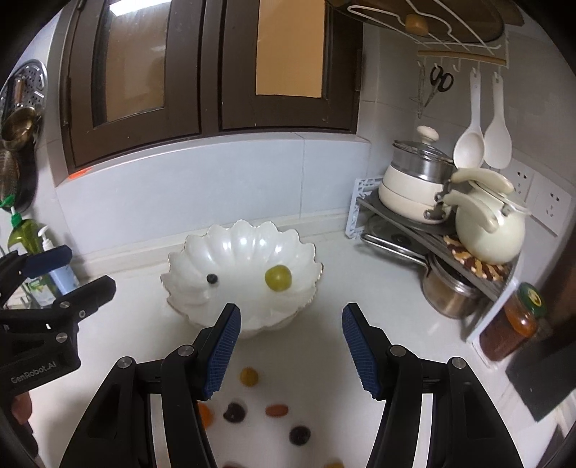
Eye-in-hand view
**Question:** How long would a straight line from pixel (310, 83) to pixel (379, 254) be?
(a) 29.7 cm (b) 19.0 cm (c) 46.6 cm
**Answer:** c

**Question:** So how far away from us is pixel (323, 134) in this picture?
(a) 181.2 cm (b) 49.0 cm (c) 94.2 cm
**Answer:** b

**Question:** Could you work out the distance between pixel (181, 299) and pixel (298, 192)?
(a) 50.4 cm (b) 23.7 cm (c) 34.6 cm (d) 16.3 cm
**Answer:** c

